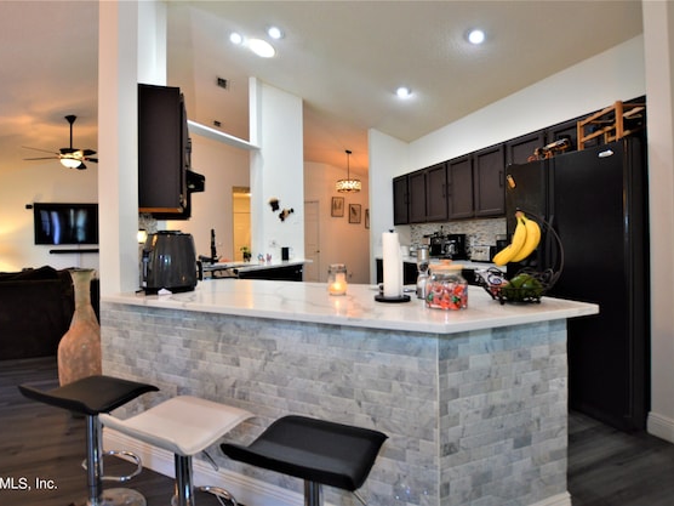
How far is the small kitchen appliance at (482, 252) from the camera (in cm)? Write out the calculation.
Edges: (470, 253), (493, 253)
Real size ≈ 30.4 cm
Apparent size = 493 - 470 = 23 px
Focal length ≈ 370 px
Depth = focal length · real size / apparent size = 370 · 30.4 / 23 = 489.0 cm
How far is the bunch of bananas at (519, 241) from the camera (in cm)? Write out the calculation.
Edges: (523, 212), (496, 265)
Real size ≈ 25.8 cm
Apparent size = √((523 - 496)² + (265 - 212)²) = 59 px
Depth = focal length · real size / apparent size = 370 · 25.8 / 59 = 161.8 cm
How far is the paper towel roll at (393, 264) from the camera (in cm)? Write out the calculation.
Edges: (391, 230), (393, 298)
Real size ≈ 27.4 cm
Apparent size = √((393 - 391)² + (298 - 230)²) = 68 px
Depth = focal length · real size / apparent size = 370 · 27.4 / 68 = 149.1 cm
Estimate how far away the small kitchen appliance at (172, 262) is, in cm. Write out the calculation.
Edges: (171, 230), (172, 292)
Real size ≈ 33.3 cm
Apparent size = √((172 - 171)² + (292 - 230)²) = 62 px
Depth = focal length · real size / apparent size = 370 · 33.3 / 62 = 198.7 cm
